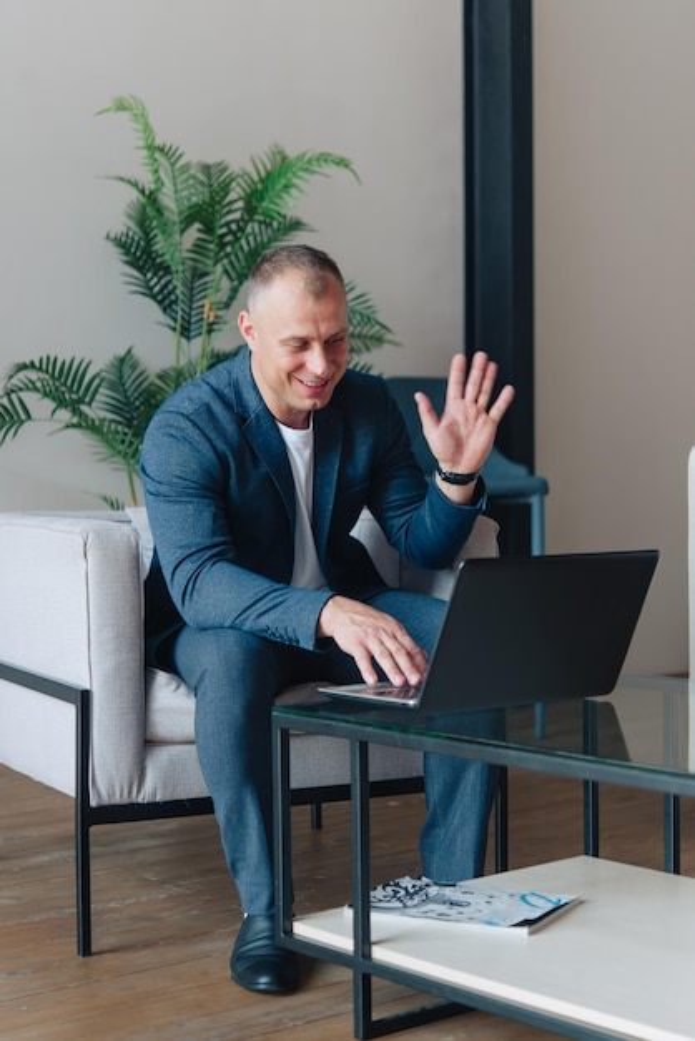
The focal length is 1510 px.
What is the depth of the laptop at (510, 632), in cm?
174.8
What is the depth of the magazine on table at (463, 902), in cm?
180.9
